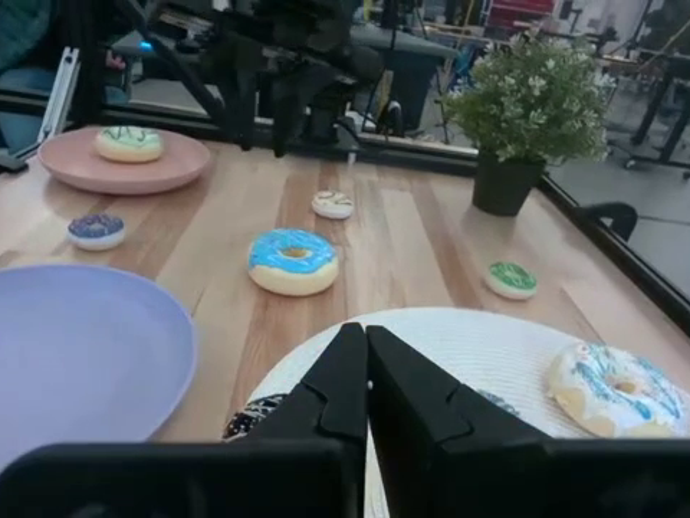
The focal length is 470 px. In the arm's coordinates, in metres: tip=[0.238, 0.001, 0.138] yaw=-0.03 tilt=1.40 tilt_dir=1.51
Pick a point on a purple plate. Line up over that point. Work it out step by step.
Purple plate: at (35, 357)
Where the gripper would land: below the image
Offset right in the image ≈ -0.165 m
Offset up in the image ≈ 0.142 m
Image right, in the arm's axes = (cos(yaw), sin(yaw)) = (cos(-0.03), sin(-0.03)) = (1.000, -0.030)
Image up, in the arm's axes = (-sin(yaw), cos(yaw)) = (0.030, 1.000)
Move = offset right × image right + offset up × image up = -0.165 × (1.000, -0.030) + 0.142 × (0.030, 1.000) = (-0.161, 0.147) m
New position = tip + move = (0.238, 0.001) + (-0.161, 0.147) = (0.077, 0.148) m
Length of the move = √((-0.161)² + 0.147²) = 0.218 m
Lined up before moving (within 0.02 m)? 0.218 ≥ 0.02, so no
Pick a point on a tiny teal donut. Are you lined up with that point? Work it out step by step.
Tiny teal donut: at (283, 239)
Where the gripper would land: below the image
Offset right in the image ≈ -0.020 m
Offset up in the image ≈ 0.302 m
Image right, in the arm's axes = (cos(yaw), sin(yaw)) = (cos(-0.03), sin(-0.03)) = (1.000, -0.030)
Image up, in the arm's axes = (-sin(yaw), cos(yaw)) = (0.030, 1.000)
Move = offset right × image right + offset up × image up = -0.020 × (1.000, -0.030) + 0.302 × (0.030, 1.000) = (-0.011, 0.303) m
New position = tip + move = (0.238, 0.001) + (-0.011, 0.303) = (0.227, 0.304) m
Length of the move = √((-0.011)² + 0.303²) = 0.303 m
Lined up (within 0.02 m)? 0.303 ≥ 0.02, so no
